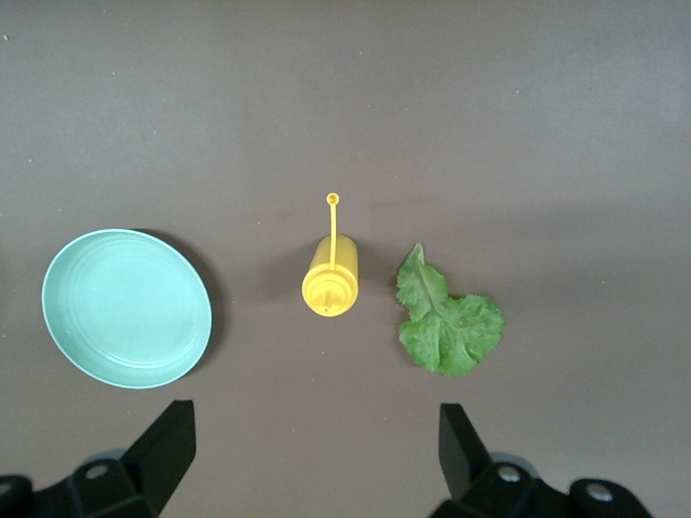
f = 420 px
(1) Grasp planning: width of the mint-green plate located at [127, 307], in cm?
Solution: 19.8
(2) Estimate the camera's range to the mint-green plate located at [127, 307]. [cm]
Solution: 50.2
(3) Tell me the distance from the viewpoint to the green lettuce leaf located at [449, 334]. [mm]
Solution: 499
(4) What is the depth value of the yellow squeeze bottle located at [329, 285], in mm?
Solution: 340
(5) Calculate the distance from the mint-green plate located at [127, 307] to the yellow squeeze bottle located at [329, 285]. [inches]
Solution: 11.9
